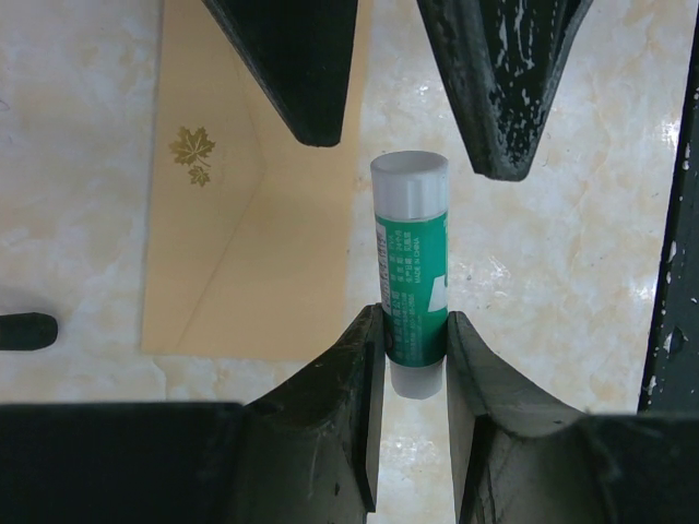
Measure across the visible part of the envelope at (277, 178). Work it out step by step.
Actual size ≈ 11.0 cm
Edges: (153, 170), (353, 183)
Size in pixels = √((353 − 153)² + (183 − 170)²) = 200 px
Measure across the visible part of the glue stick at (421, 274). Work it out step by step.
Actual size ≈ 1.8 cm
Edges: (380, 276), (446, 273)
Size in pixels = √((446 − 380)² + (276 − 273)²) = 66 px
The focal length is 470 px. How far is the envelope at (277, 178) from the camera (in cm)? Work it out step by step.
Depth = focal length × actual size ÷ size in pixels = 470 × 11.0 ÷ 200 = 25.9 cm
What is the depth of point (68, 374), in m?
0.26
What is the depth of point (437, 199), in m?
0.12
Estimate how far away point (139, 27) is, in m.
0.25
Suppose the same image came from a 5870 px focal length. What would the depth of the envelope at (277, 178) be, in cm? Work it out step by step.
Depth = focal length × actual size ÷ size in pixels = 5870 × 11.0 ÷ 200 = 322.9 cm
